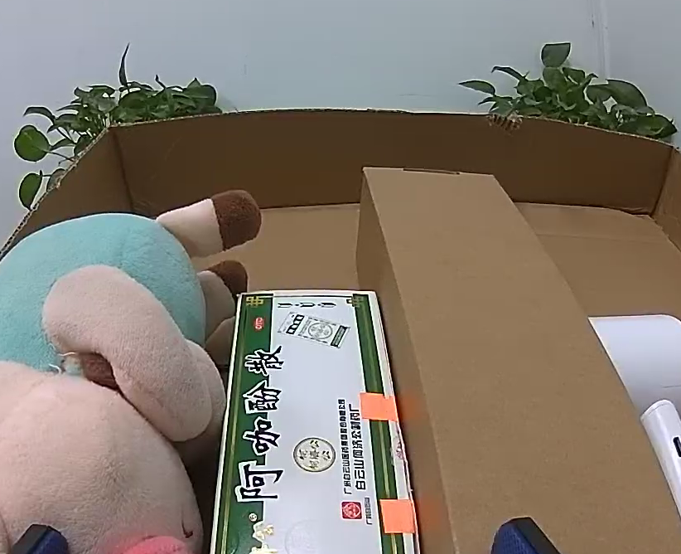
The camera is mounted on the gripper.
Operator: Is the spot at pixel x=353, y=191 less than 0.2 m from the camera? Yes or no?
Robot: no
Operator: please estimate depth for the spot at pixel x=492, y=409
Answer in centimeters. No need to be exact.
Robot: 15 cm
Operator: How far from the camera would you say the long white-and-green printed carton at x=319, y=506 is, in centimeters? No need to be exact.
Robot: 15 cm
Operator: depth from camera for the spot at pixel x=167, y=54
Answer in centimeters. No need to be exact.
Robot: 112 cm
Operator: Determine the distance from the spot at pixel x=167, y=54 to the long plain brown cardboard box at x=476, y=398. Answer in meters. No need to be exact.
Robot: 1.22 m
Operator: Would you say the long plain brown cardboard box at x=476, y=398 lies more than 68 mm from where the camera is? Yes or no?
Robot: yes
